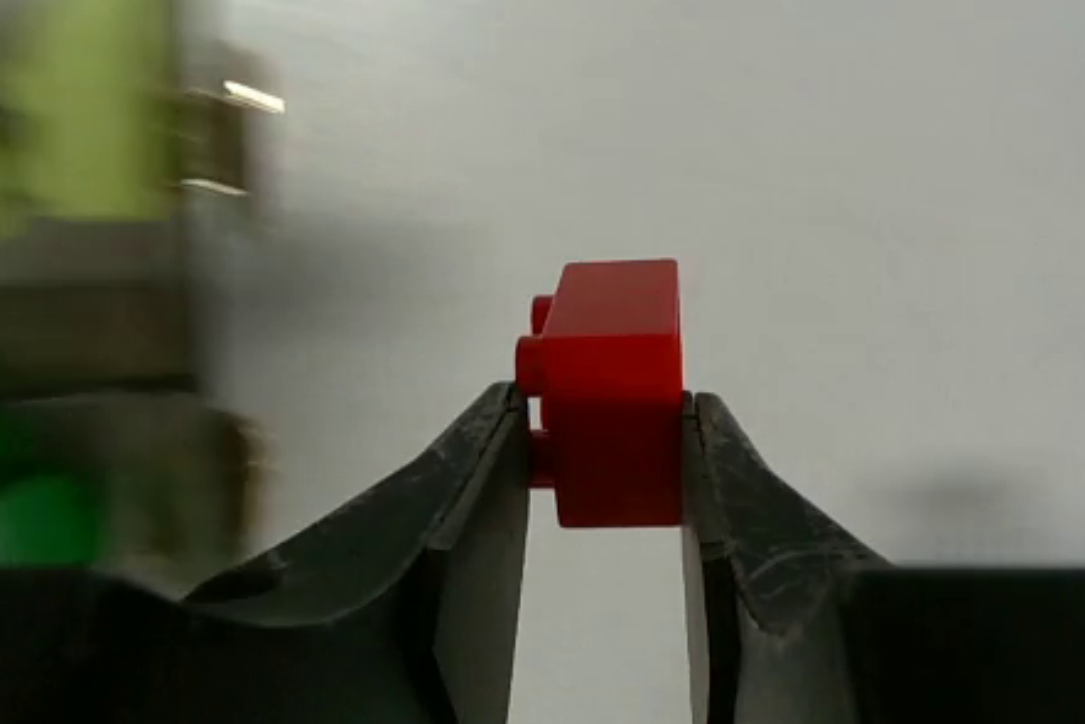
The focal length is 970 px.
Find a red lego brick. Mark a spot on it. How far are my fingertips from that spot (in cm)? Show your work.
Where the fingertips would meet: pixel (607, 412), depth ≈ 14.9 cm
Red lego brick: pixel (602, 354), depth ≈ 13.5 cm
Ahead = object depth - fingertip depth = 13.5 - 14.9 = -1.4 cm
Right of the fingertips ≈ 0.0 cm
Down from the fingertips ≈ -1.0 cm
Total distance = √(ahead² + right² + down²) = √((-1.4)² + 0.0² + (-1.0)²) = 1.7 cm
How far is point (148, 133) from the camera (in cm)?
18.5
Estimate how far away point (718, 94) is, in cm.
29.6
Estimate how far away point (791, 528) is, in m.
0.090
